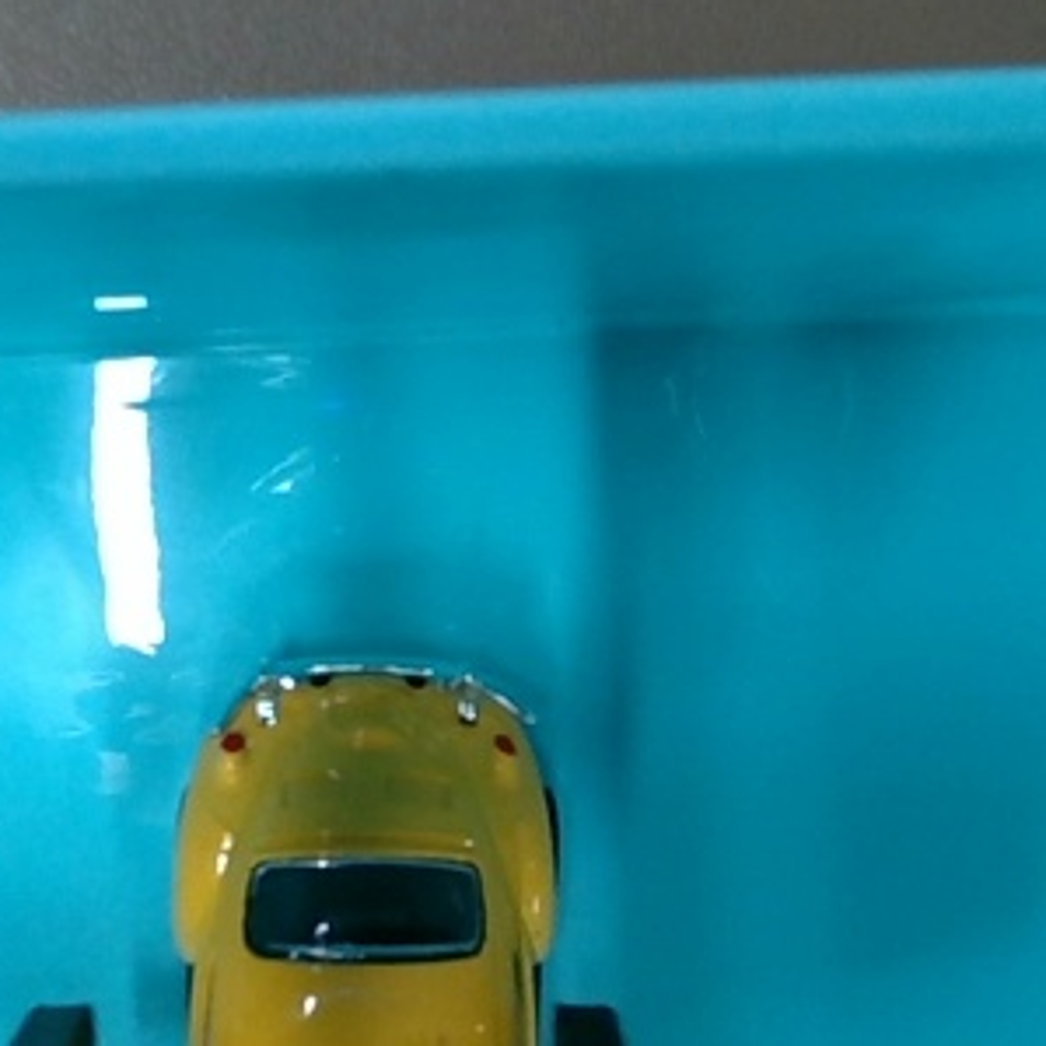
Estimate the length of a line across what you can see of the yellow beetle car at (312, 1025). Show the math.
Actual size: about 3.7 cm
Edge pixels: (190, 1025), (540, 1025)
Apparent size = 540 - 190 = 350 px
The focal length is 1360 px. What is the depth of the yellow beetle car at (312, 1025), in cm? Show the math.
Depth = focal length * actual size / apparent size = 1360 * 3.7 / 350 = 14.4 cm
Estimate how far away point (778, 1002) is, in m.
0.186
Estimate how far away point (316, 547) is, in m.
0.176
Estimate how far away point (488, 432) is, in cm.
17.4
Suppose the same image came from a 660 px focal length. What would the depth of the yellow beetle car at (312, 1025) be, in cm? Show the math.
Depth = focal length * actual size / apparent size = 660 * 3.7 / 350 = 7.0 cm
